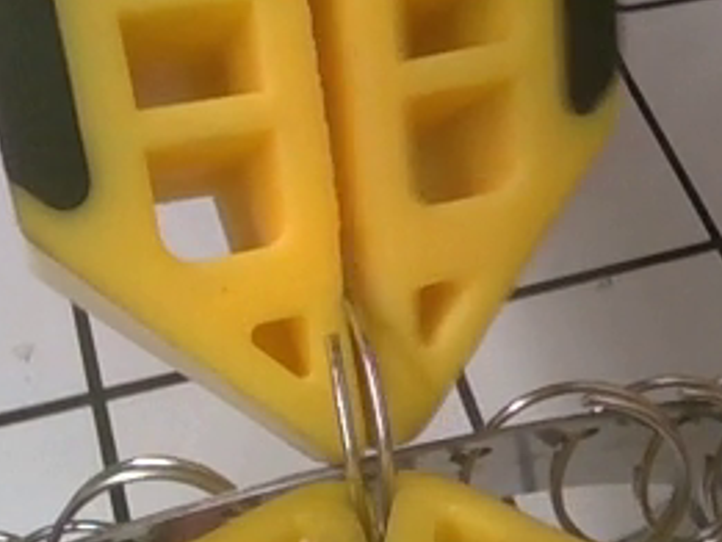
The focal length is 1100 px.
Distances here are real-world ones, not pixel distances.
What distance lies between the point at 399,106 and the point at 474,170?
15 millimetres

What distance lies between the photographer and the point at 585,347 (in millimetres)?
331

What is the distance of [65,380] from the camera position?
0.305 metres

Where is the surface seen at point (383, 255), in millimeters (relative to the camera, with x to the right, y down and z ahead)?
(2, -2, 96)

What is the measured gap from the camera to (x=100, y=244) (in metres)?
0.088

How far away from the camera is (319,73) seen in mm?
97

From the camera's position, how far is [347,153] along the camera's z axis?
0.095 m

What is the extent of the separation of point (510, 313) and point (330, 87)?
244 mm

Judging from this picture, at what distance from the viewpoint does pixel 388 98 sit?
9.3 centimetres

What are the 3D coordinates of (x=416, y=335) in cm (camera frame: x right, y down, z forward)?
(0.5, 0.6, 10.0)

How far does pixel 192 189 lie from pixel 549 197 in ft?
0.108

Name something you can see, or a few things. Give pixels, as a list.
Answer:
- keyring (355,424)

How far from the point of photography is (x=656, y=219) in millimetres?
357

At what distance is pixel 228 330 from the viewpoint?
0.305 ft

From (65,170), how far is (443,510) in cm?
3.9
